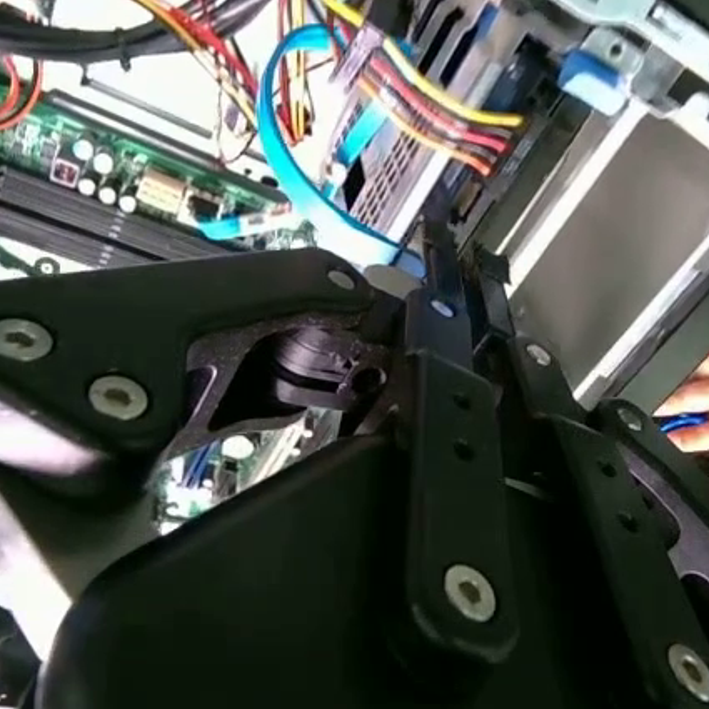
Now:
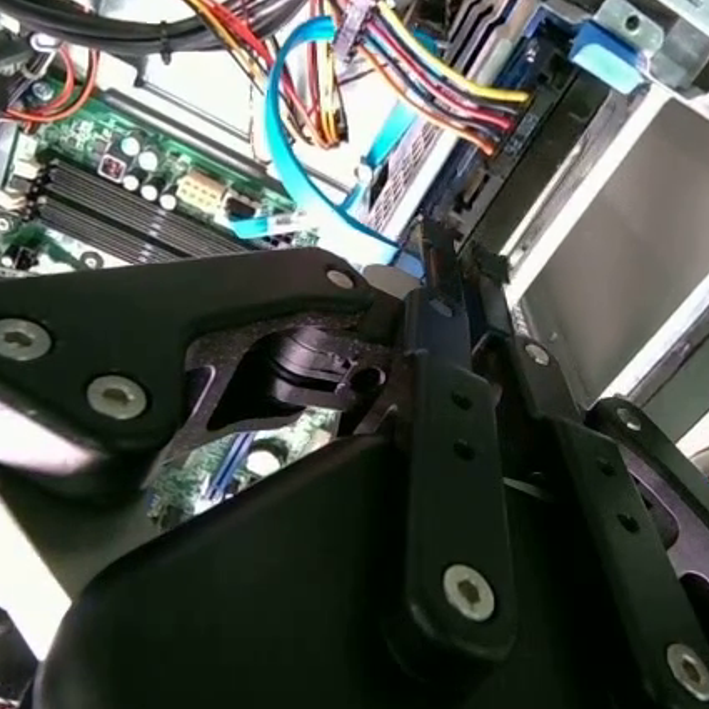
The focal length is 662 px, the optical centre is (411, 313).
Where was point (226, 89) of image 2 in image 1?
[180, 84]
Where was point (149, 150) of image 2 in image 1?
[102, 152]
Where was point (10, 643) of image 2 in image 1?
[10, 653]
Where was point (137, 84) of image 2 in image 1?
[83, 83]
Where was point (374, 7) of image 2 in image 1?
[379, 47]
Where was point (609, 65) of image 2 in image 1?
[595, 90]
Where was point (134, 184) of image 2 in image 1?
[90, 188]
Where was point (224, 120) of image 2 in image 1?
[177, 116]
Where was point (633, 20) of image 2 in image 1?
[616, 48]
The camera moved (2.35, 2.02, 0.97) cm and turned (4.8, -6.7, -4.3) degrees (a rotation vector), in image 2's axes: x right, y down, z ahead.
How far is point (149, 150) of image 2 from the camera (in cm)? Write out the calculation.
In image 1: (102, 152)
Lens distortion: small
With the camera's turn undone = (102, 152) rotated by (-4.8, 6.7, 4.3) degrees = (206, 197)
Shift in x = 206 - 149 = 57 px
Pixels from centre = 206 - 411 = -205 px
Depth = (focal length * move right - pixels from centre * move ahead) / shift = (662 * 2.35 - (-205) * 0.97) / 57 = (1555.7 - (-198.85)) / 57 = 1754.55 / 57 = 30.8 cm
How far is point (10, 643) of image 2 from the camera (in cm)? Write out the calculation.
In image 1: (10, 653)
Lens distortion: small
With the camera's turn undone = (10, 653) rotated by (-4.8, 6.7, 4.3) degrees = (69, 673)
Shift in x = 69 - 10 = 59 px
Pixels from centre = 69 - 411 = -342 px
Depth = (focal length * move right - pixels from centre * move ahead) / shift = (662 * 2.35 - (-342) * 0.97) / 59 = (1555.7 - (-331.74)) / 59 = 1887.44 / 59 = 32.0 cm
